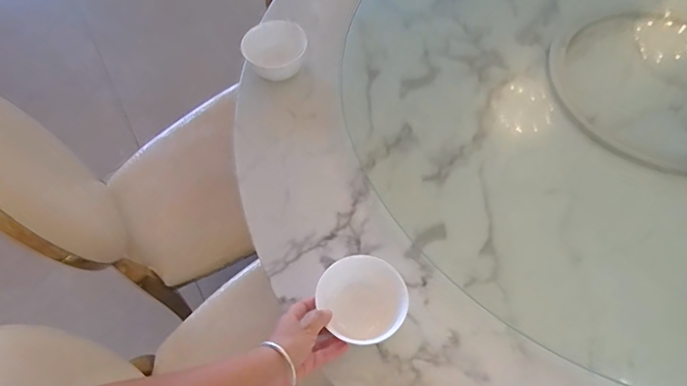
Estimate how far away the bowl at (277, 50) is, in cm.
80.4
